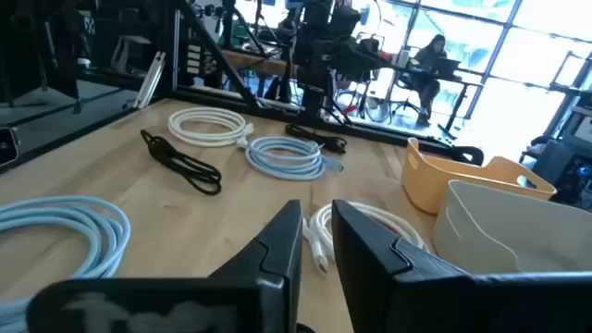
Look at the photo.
Query: how much left or right till im lined up with the white bin located at (506, 232)
[1] left 28 cm
[2] right 28 cm
Result: [2]
Query: Looking at this wrist-camera photo, should the end effector go up or down to be pointed right at the white bin located at (506, 232)?
[1] up
[2] down
Result: [2]
Query: How far do I need to slide sideways to line up with the yellow bin located at (428, 170)?
[1] left 19 cm
[2] right 19 cm
Result: [2]
Query: 10 cm forward along the gripper axis — would that still leave it short of the white bin located at (506, 232)?
[1] Yes
[2] No
Result: [1]
